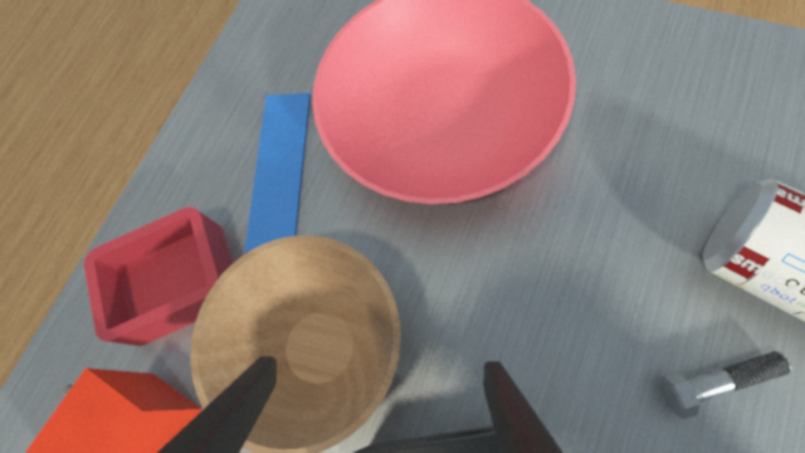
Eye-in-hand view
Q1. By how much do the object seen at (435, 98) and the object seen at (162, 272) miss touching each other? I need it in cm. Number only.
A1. 8.5

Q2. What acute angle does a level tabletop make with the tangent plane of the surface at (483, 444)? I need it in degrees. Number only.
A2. 1

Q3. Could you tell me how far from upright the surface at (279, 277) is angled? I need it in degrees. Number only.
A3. 35

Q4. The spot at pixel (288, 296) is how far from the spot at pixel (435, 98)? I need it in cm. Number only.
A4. 15.8

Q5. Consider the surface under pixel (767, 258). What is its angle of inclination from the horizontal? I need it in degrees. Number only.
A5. 46

